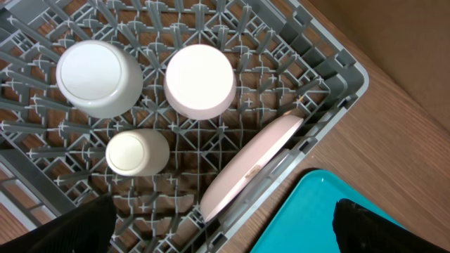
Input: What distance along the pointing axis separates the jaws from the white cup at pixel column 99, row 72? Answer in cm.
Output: Looks like 24 cm.
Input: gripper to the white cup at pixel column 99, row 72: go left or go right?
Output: My answer: left.
